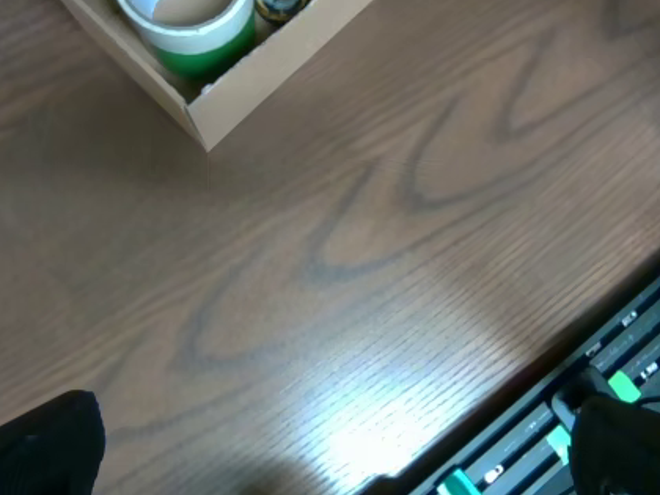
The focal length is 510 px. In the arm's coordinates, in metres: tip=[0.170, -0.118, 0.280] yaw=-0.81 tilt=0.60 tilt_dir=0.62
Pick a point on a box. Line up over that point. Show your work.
Box: at (209, 107)
Where the gripper would land: (293, 337)
Offset right in the image ≈ -0.057 m
Offset up in the image ≈ 0.146 m
Image right, in the arm's axes = (cos(yaw), sin(yaw)) = (cos(-0.81), sin(-0.81)) = (0.689, -0.724)
Image up, in the arm's axes = (-sin(yaw), cos(yaw)) = (0.724, 0.689)
Move = offset right · image right + offset up · image up = -0.057 · (0.689, -0.724) + 0.146 · (0.724, 0.689) = (0.066, 0.142) m
Goal = tip + move = (0.170, -0.118) + (0.066, 0.142) = (0.236, 0.024) m
Length of the move = √(0.066² + 0.142²) = 0.157 m
Lined up already (within 0.02 m)? 0.157 ≥ 0.02, so no
